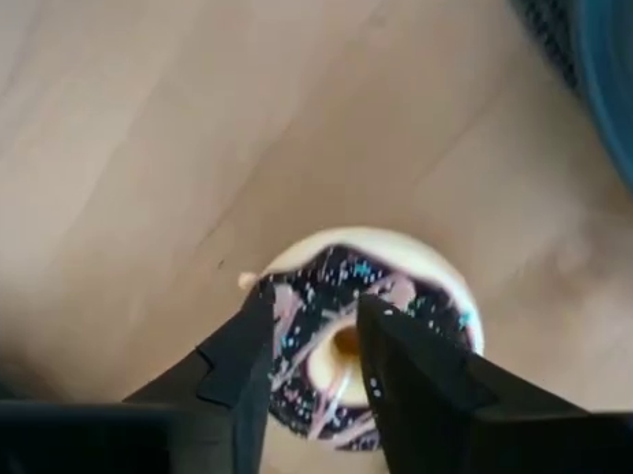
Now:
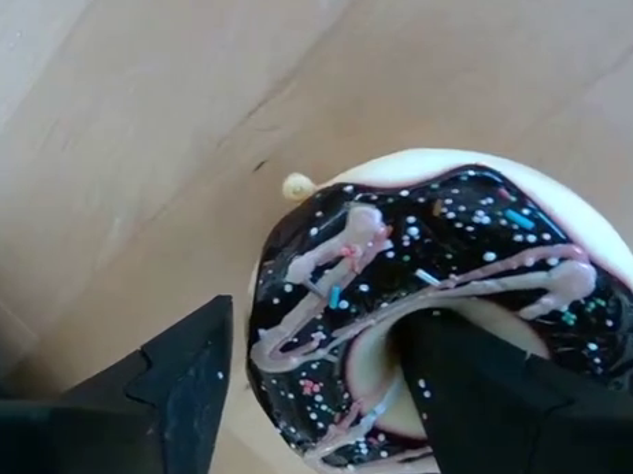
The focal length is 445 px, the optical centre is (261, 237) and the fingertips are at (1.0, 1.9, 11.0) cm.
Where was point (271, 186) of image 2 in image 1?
[230, 278]
